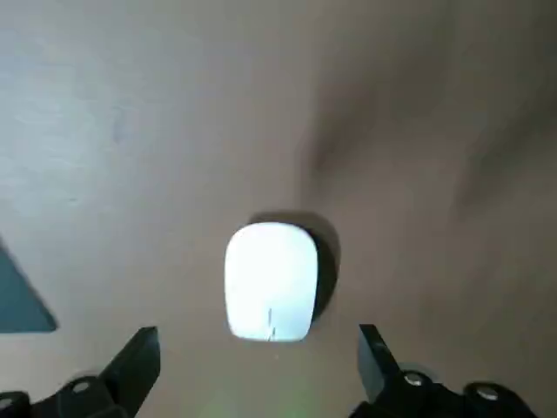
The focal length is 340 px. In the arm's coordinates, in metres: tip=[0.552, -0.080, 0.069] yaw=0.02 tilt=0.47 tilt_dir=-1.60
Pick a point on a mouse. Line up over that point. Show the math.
Mouse: at (271, 266)
Spot straight below the gripper: (267, 250)
Offset right in the image ≈ 0.003 m
Offset up in the image ≈ -0.011 m
Image right, in the arm's axes = (cos(yaw), sin(yaw)) = (cos(0.02), sin(0.02)) = (1.000, 0.020)
Image up, in the arm's axes = (-sin(yaw), cos(yaw)) = (-0.020, 1.000)
Move = offset right × image right + offset up × image up = 0.003 × (1.000, 0.020) + (-0.011) × (-0.020, 1.000) = (0.003, -0.011) m
Target = tip + move = (0.552, -0.080) + (0.003, -0.011) = (0.555, -0.091) m
Distance to move = √(0.003² + (-0.011)²) = 0.011 m
Lined up already (within 0.02 m)? 0.011 < 0.02, so yes
